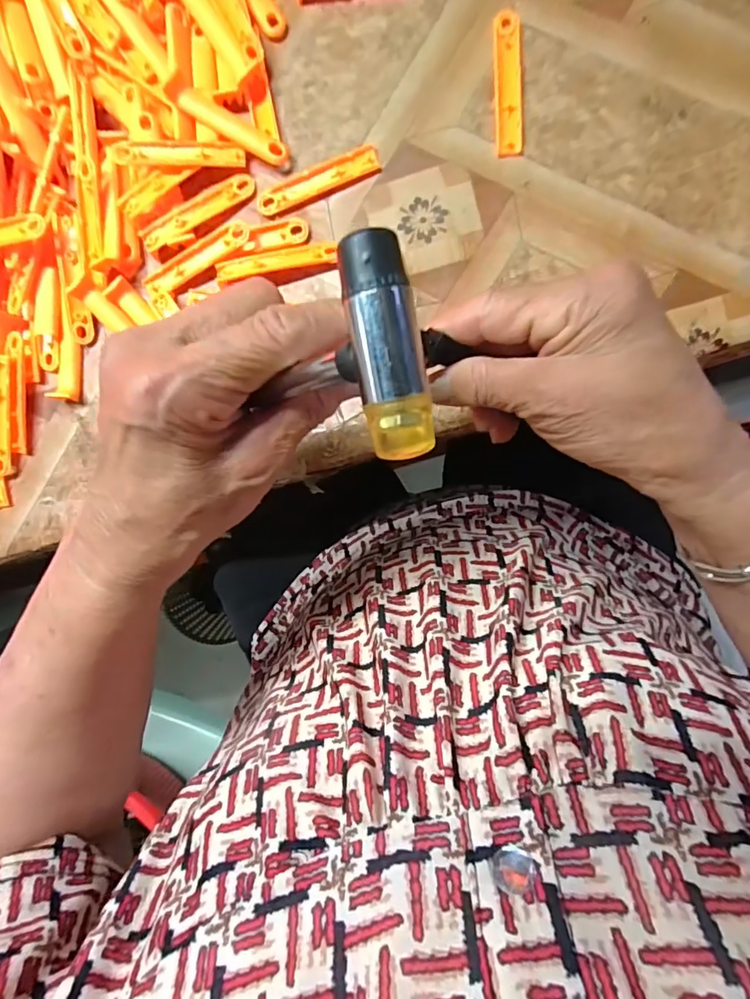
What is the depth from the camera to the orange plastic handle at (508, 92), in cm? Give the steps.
Opposite edges: (506, 9), (510, 158)
Physical size across the view ≈ 8.4 cm
Apparent size = √((510 - 506)² + (158 - 9)²) = 149 px
Focal length ≈ 480 px
Distance from the camera = focal length × physical size / apparent size = 480 × 8.4 / 149 = 27.1 cm
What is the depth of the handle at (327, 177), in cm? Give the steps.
Opposite edges: (257, 209), (378, 157)
Physical size across the view ≈ 7.8 cm
Apparent size = √((378 - 257)² + (209 - 157)²) = 132 px
Distance from the camera = focal length × physical size / apparent size = 480 × 7.8 / 132 = 28.4 cm
